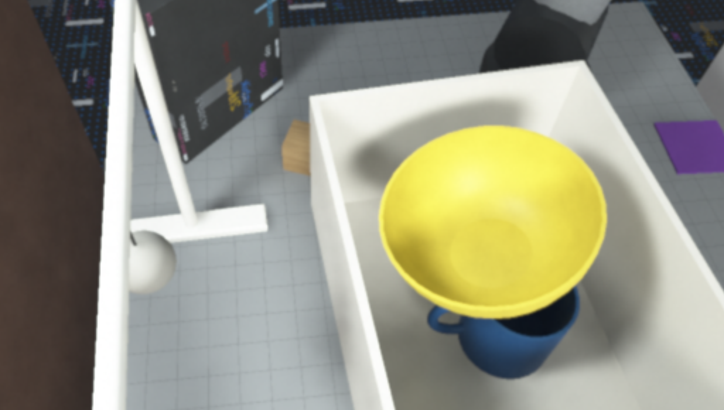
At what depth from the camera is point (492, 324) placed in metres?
0.549

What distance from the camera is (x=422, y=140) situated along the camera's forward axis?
0.656m

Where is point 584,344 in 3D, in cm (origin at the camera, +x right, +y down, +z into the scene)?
(21.1, 13.3, 63.9)

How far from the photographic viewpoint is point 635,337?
59.6cm

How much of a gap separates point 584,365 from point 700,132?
0.355 m

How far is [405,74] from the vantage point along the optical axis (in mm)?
842

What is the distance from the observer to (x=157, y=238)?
1.265ft

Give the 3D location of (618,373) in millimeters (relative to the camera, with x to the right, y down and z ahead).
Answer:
(237, 157, 624)

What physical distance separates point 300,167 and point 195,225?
0.447 feet

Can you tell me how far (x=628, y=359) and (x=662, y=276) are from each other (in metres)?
0.108

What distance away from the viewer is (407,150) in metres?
0.665

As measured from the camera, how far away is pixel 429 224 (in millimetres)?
590

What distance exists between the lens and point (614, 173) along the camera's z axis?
1.931ft

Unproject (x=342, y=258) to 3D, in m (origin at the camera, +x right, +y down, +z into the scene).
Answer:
(-0.016, 0.042, 0.514)

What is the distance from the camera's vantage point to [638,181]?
556mm
